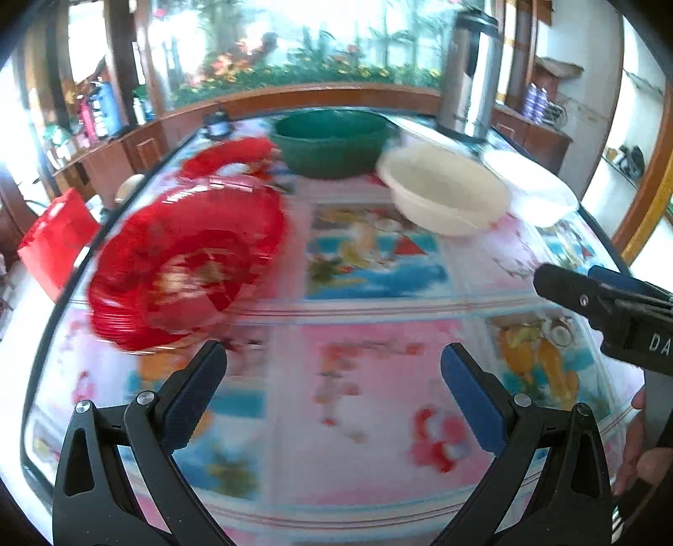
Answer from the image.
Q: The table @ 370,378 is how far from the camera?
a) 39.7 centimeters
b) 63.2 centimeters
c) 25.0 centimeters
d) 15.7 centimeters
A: d
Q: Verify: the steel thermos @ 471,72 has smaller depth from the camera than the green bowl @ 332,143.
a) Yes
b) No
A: b
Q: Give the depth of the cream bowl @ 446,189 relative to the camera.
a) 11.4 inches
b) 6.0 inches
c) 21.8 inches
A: a
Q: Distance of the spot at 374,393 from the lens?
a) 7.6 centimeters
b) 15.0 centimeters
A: b
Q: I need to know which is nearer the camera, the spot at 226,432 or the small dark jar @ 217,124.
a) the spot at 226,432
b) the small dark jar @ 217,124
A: a
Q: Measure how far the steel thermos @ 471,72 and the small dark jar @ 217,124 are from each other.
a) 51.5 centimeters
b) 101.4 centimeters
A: a
